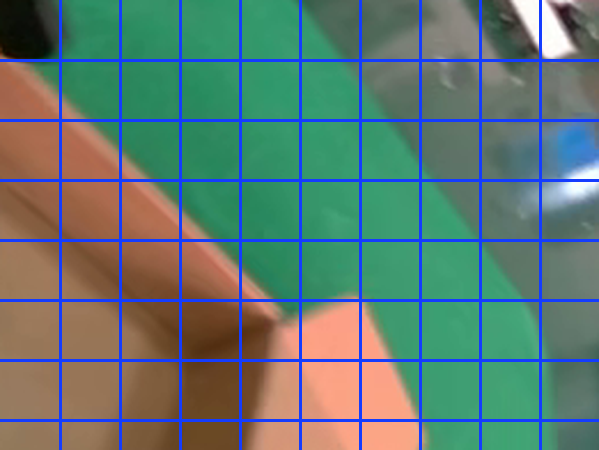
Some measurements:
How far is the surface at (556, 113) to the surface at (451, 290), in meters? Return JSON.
{"value_m": 4.13}
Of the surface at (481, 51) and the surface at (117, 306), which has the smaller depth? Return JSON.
{"value": "surface at (117, 306)"}
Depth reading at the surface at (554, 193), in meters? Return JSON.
{"value_m": 4.02}
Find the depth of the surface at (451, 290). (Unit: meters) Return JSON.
{"value_m": 0.70}
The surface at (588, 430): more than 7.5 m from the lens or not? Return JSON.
{"value": false}
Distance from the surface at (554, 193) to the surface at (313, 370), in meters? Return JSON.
{"value_m": 3.77}
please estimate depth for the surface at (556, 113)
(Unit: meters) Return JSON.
{"value_m": 4.60}
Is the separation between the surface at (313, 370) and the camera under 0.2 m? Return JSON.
{"value": false}
